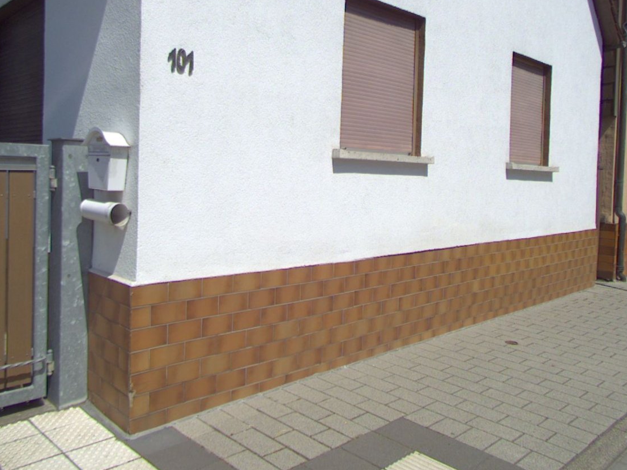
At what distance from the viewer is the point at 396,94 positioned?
192 inches

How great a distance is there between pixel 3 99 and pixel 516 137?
18.2ft

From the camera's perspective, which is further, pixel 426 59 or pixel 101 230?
pixel 426 59

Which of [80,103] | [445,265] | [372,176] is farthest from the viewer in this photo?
[445,265]

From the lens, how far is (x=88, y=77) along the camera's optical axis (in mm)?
3535

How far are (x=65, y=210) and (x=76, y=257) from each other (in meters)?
0.31

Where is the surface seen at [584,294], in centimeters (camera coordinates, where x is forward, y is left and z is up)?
(782, -356, -74)

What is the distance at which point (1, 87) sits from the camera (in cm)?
528

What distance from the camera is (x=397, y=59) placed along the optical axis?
486 cm

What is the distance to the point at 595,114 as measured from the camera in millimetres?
8179

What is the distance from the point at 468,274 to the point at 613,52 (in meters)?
5.34

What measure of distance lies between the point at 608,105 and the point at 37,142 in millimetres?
8623

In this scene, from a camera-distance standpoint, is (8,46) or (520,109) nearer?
(8,46)

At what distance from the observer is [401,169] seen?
194 inches

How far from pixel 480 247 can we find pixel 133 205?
3907mm

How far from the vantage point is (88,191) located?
3452 mm

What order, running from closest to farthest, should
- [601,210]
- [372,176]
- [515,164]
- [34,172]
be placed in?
[34,172]
[372,176]
[515,164]
[601,210]

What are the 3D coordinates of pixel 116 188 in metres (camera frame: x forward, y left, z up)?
(3.18, 1.15, 0.26)

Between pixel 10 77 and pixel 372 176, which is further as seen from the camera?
pixel 10 77

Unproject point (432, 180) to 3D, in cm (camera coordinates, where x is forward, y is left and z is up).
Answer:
(528, -109, 50)

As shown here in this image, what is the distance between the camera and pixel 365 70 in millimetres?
4550

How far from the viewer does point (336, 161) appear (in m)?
4.32

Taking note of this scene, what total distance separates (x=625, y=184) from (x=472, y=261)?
15.6 ft
